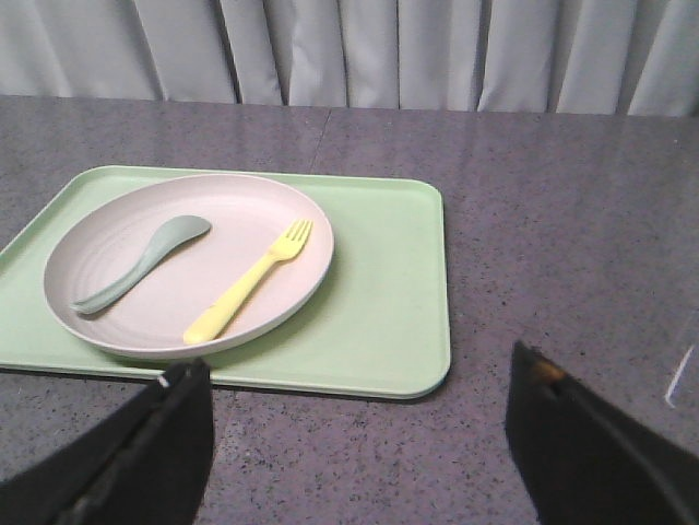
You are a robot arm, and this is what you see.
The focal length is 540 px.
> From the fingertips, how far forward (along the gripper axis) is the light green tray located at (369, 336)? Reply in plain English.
The approach depth from the fingertips to the light green tray located at (369, 336) is about 249 millimeters.
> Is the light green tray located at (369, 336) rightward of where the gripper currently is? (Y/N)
Y
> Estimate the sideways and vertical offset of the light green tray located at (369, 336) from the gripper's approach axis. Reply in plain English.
In the tool frame, pointing the fingers straight at the light green tray located at (369, 336) calls for a shift of 13 millimeters to the right and 126 millimeters down.
